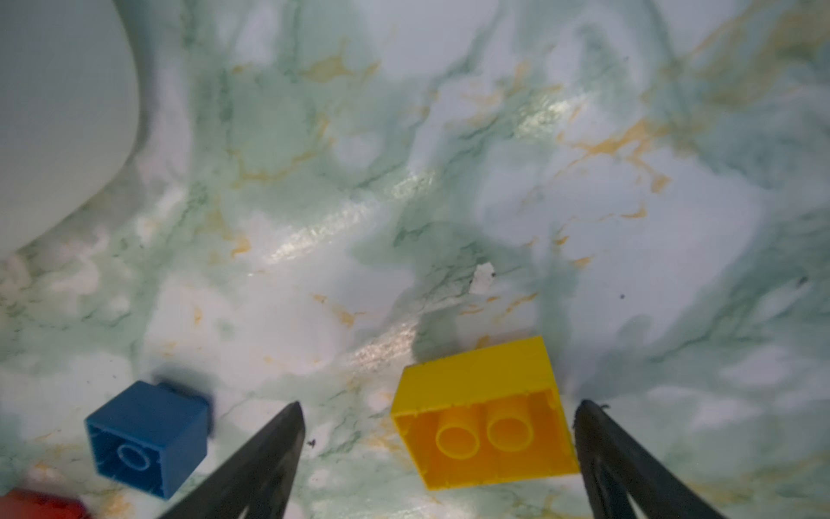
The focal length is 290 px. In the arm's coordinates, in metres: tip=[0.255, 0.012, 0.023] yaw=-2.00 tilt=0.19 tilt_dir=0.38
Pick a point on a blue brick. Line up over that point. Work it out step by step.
Blue brick: at (148, 427)
Spot straight below the gripper: (433, 418)
Gap right in the picture ≈ -0.108 m
Gap up in the picture ≈ -0.016 m
Picture right, in the arm's axes = (cos(yaw), sin(yaw)) = (cos(-2.00), sin(-2.00)) = (-0.416, -0.909)
Picture up, in the arm's axes = (-sin(yaw), cos(yaw)) = (0.909, -0.416)
Move = gap right · picture right + gap up · picture up = -0.108 · (-0.416, -0.909) + (-0.016) · (0.909, -0.416) = (0.030, 0.105) m
Goal = tip + move = (0.255, 0.012) + (0.030, 0.105) = (0.285, 0.117) m
Length of the move = √(0.030² + 0.105²) = 0.109 m
Lined up before the move (within 0.02 m)? 0.109 ≥ 0.02, so no
